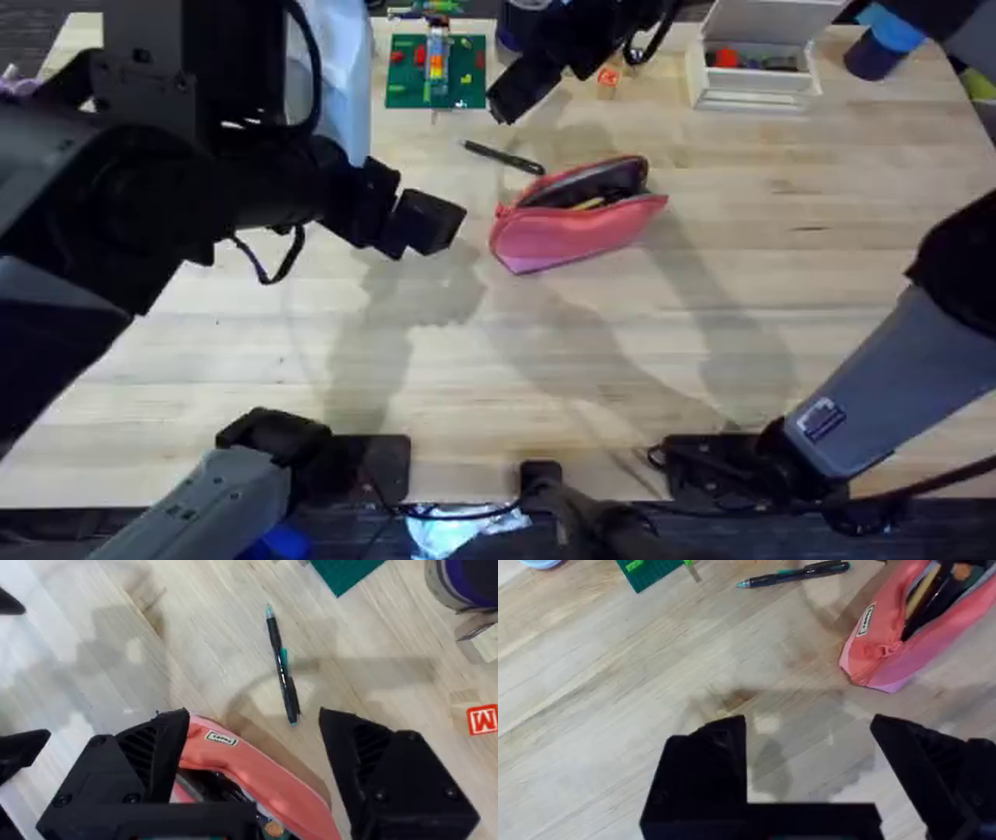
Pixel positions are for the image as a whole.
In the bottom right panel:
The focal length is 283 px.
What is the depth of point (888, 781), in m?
0.348
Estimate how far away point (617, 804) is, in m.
0.364
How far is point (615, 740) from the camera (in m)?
0.370
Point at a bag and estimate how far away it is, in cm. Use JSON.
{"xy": [919, 633], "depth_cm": 27.4}
